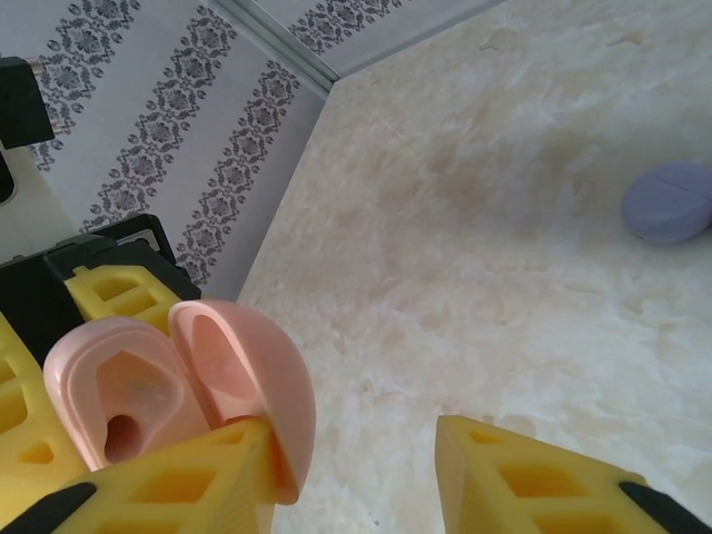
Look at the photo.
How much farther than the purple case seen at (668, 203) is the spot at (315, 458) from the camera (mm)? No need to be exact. around 165 mm
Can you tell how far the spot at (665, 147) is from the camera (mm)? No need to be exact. around 280 mm
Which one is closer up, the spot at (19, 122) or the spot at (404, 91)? the spot at (19, 122)
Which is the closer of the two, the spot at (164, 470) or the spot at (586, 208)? the spot at (164, 470)
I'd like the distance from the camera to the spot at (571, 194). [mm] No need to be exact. around 319 mm
